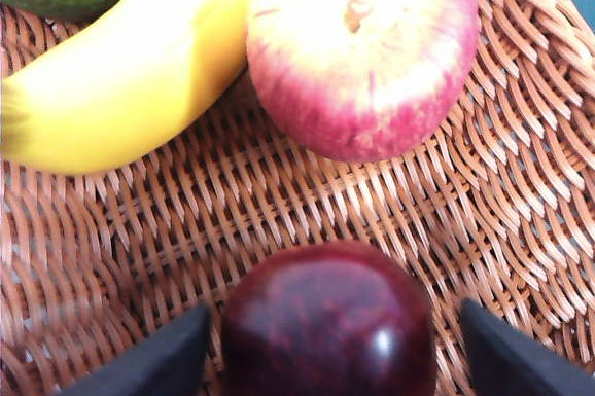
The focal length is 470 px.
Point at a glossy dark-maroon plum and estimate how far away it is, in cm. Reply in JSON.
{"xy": [327, 351], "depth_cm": 10.3}
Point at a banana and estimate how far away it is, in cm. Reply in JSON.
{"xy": [115, 91], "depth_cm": 12.8}
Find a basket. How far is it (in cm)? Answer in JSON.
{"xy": [522, 211], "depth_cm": 16.3}
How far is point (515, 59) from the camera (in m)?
0.152
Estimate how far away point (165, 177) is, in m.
0.175
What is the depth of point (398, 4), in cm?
12.2
